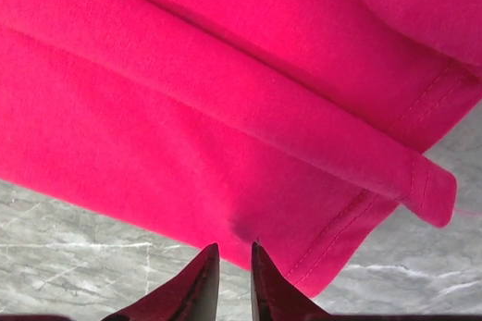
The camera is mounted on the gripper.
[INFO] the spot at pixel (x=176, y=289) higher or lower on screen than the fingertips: lower
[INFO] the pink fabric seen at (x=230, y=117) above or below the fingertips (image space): above
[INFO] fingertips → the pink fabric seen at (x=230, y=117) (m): 0.06
